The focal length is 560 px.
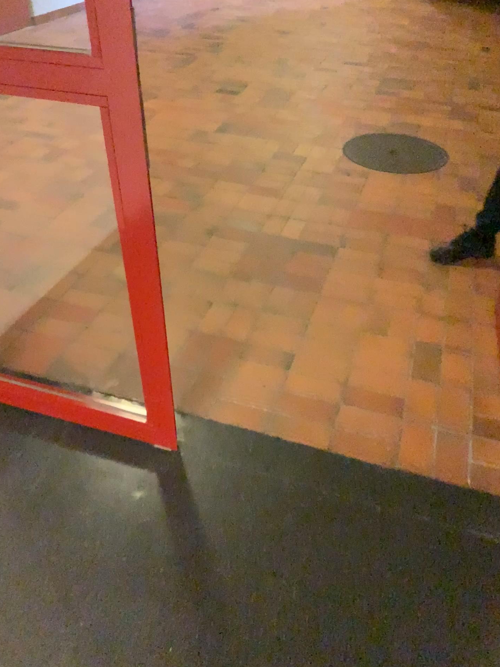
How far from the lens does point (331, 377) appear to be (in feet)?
6.48

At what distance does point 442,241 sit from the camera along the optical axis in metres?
2.77

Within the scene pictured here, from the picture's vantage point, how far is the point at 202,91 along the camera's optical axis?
4734 millimetres

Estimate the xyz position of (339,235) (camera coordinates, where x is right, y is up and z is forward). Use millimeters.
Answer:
(442, 482, 2771)

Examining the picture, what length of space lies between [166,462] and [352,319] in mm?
958

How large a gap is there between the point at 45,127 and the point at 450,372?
1.74 metres

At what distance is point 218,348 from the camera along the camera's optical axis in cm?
209

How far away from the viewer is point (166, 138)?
3821 millimetres

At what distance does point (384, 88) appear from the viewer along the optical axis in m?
4.74

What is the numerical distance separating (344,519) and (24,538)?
2.81 feet

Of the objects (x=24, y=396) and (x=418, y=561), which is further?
(x=24, y=396)

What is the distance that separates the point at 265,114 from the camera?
4.22m

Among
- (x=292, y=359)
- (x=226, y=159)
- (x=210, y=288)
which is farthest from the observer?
(x=226, y=159)

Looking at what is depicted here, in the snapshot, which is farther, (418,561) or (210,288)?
(210,288)

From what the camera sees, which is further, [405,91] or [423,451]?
[405,91]

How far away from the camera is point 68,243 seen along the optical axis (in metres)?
2.43

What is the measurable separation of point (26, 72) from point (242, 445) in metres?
1.15

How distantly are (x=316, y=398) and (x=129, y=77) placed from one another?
3.90ft

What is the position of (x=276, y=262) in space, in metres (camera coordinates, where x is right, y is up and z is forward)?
(0.12, 0.33, 2.57)

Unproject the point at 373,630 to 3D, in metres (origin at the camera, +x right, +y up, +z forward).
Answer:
(0.29, -0.69, 1.32)

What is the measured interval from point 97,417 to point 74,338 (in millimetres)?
506

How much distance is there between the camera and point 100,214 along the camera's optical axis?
2.66 meters

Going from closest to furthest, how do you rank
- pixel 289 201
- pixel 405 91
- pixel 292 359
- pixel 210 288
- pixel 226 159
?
pixel 292 359 < pixel 210 288 < pixel 289 201 < pixel 226 159 < pixel 405 91
